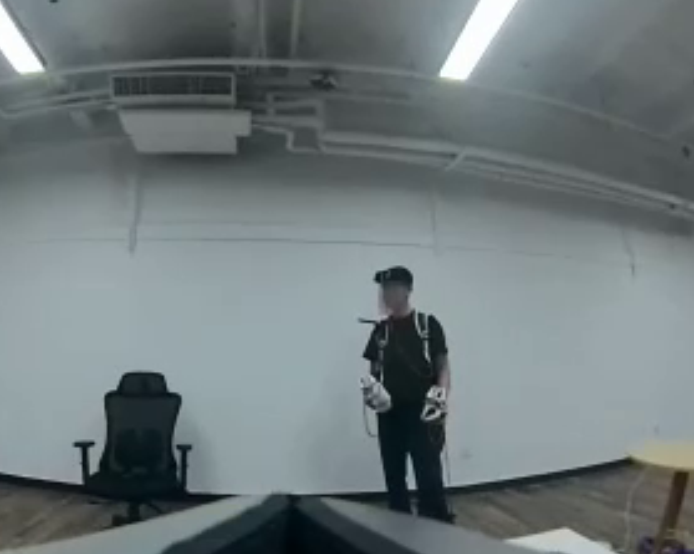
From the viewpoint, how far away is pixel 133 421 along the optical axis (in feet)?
6.304

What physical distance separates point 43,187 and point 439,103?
11.200 ft

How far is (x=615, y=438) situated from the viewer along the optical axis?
2987mm

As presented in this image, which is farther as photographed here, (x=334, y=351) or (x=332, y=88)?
(x=334, y=351)

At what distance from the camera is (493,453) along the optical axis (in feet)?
9.043

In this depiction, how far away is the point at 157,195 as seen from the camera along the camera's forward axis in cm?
274.3

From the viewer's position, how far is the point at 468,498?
8.376 feet

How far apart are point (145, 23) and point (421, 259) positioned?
2.608 meters

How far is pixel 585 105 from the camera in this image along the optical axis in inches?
130.98

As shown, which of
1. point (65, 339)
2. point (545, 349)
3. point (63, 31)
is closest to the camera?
point (63, 31)

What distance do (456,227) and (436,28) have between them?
5.021 feet

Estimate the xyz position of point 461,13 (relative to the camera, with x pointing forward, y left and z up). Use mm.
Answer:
(2414, -824, 1848)

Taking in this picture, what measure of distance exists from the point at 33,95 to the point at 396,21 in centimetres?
266.5

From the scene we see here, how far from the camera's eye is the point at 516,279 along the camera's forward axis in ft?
10.329

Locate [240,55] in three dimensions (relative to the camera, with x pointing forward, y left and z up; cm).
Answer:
(238.2, 69.1, 153.5)

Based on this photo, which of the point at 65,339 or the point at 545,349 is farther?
the point at 545,349

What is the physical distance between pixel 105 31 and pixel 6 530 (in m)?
3.196

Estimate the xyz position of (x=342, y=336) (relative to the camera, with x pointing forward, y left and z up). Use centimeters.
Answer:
(276.6, 3.2, -43.9)

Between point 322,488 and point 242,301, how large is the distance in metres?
1.493

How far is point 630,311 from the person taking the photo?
3.319m

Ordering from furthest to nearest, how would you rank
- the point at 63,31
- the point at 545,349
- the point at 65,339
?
1. the point at 545,349
2. the point at 65,339
3. the point at 63,31

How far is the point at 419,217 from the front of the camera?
3115 mm

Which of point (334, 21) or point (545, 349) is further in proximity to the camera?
point (545, 349)
